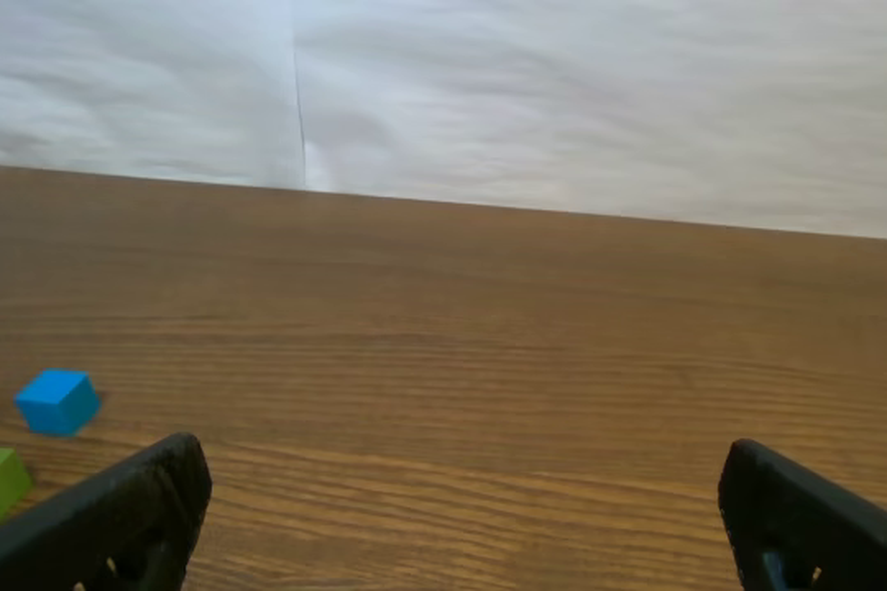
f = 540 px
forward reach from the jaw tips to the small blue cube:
16 centimetres.
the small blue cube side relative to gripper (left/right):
Left.
